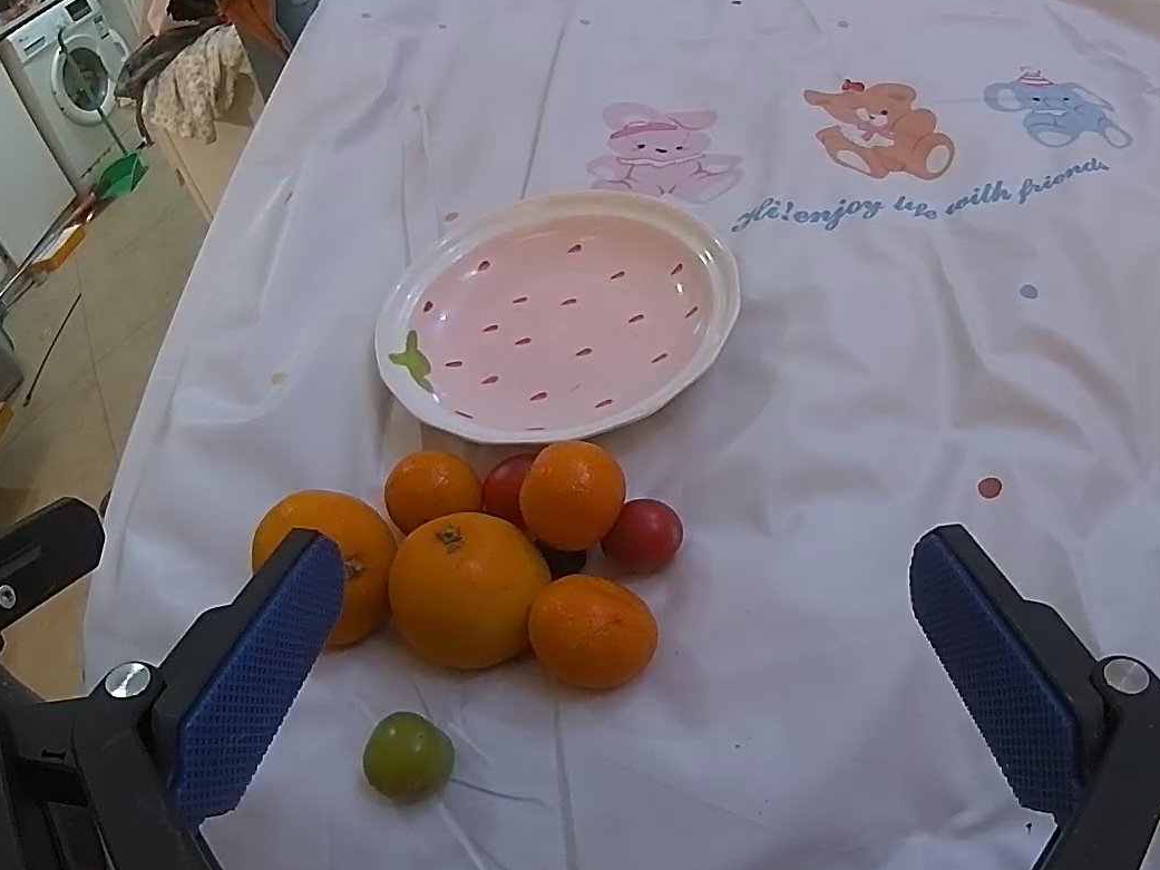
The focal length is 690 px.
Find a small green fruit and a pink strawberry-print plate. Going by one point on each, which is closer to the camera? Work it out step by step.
Small green fruit: pixel (407, 756), depth: about 18.8 cm
Pink strawberry-print plate: pixel (713, 266), depth: about 37.7 cm
Compare the depths: 18.8 < 37.7
Closer: small green fruit
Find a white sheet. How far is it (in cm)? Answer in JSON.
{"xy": [992, 378], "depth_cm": 29.6}
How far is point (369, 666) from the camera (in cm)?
23.5
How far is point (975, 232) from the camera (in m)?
0.37
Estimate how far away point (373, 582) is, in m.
0.24
